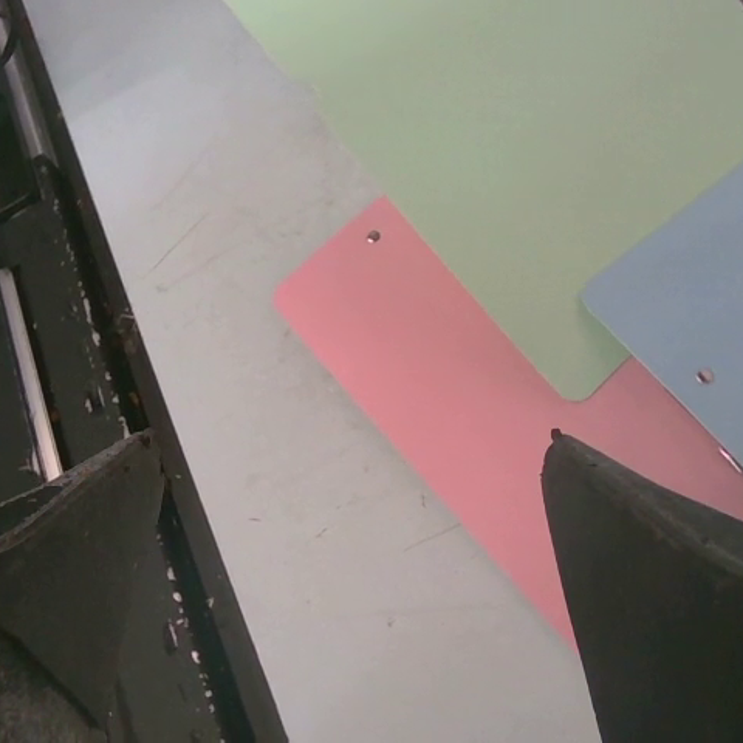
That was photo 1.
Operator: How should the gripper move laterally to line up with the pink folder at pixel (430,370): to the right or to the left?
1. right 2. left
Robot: 1
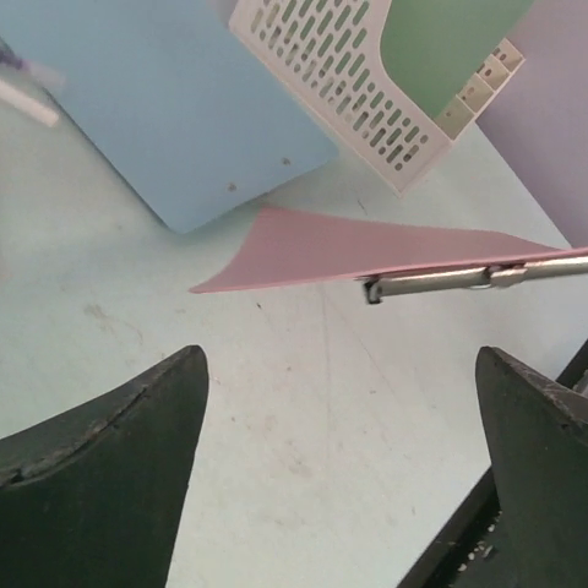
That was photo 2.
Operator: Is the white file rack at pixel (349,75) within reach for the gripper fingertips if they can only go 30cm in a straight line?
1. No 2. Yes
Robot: 1
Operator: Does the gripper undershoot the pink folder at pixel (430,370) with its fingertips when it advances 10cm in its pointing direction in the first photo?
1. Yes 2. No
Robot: 1
